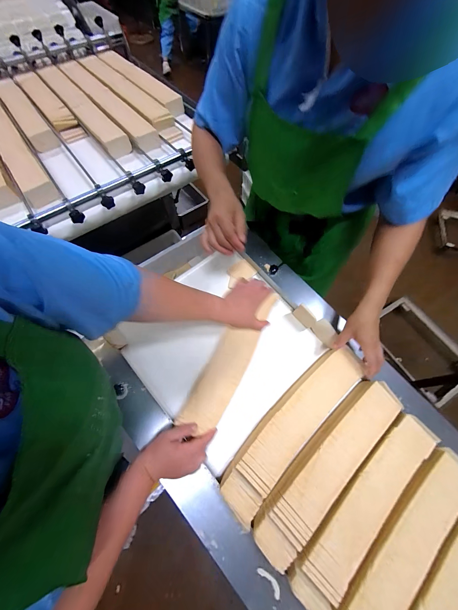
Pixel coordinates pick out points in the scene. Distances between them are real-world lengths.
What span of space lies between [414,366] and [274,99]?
1.557m

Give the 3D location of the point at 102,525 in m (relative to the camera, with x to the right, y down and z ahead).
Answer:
(-0.173, 0.304, 0.326)

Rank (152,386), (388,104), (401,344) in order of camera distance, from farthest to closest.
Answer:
(401,344) → (152,386) → (388,104)

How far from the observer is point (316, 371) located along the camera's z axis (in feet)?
1.731

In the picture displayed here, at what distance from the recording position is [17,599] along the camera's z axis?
0.184m

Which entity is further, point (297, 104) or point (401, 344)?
point (401, 344)

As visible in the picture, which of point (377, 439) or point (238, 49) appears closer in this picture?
point (238, 49)

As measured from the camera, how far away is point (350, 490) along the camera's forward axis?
44.4 cm

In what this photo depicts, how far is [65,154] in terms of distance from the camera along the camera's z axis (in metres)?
0.717

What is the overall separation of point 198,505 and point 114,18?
90.98 inches

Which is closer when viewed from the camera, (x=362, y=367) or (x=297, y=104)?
(x=297, y=104)

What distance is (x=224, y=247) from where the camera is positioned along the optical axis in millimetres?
466

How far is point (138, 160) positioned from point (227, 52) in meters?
0.439

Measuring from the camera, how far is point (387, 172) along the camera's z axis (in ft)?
1.319

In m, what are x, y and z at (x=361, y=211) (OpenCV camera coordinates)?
(0.288, -0.204, 0.513)

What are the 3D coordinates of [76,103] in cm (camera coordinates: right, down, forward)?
(-46.0, -60.8, 71.5)

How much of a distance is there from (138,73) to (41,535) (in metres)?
1.139

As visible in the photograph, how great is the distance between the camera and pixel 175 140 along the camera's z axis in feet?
2.469

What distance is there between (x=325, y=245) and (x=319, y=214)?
0.134 meters

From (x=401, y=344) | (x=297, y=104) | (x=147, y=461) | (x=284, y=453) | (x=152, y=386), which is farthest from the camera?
(x=401, y=344)

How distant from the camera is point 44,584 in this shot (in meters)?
0.204

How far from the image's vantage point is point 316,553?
1.329ft

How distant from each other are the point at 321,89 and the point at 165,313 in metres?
0.414
